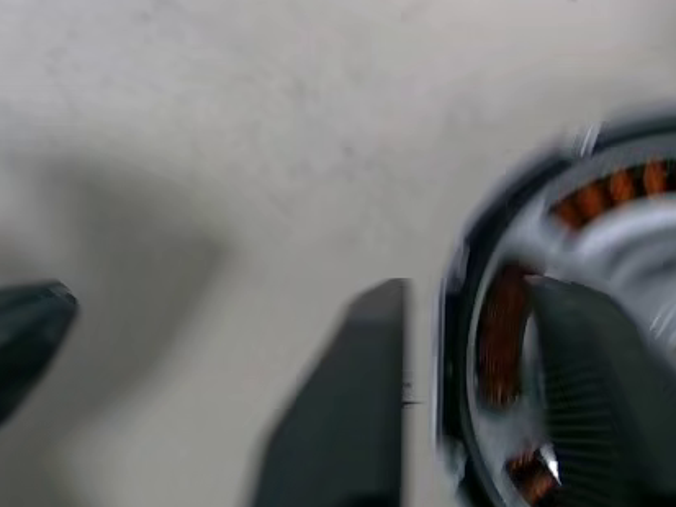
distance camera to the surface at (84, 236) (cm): 19.3
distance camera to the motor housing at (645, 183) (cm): 9.9
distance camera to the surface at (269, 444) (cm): 6.8
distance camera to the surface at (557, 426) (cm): 8.1
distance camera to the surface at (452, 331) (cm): 11.3
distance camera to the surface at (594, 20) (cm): 14.5
